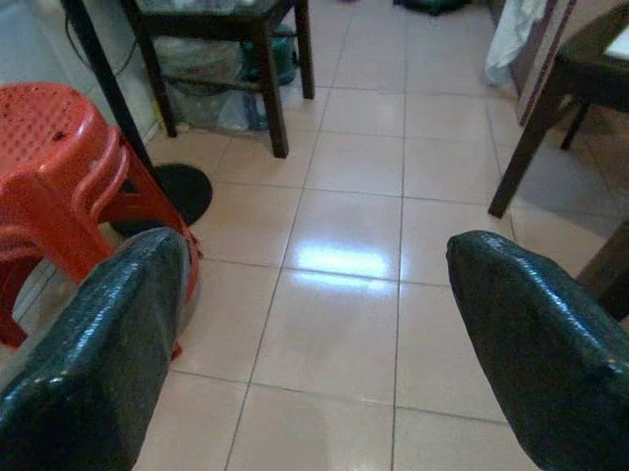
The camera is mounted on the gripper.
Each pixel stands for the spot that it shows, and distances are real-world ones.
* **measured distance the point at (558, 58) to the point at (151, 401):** 34.4 inches.
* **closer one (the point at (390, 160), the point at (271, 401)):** The point at (271, 401).
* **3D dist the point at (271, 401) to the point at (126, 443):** 29.4 inches.
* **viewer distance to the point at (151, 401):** 3.0 inches.
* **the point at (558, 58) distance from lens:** 28.5 inches.
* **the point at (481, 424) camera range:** 27.7 inches.
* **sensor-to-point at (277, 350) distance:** 32.1 inches.
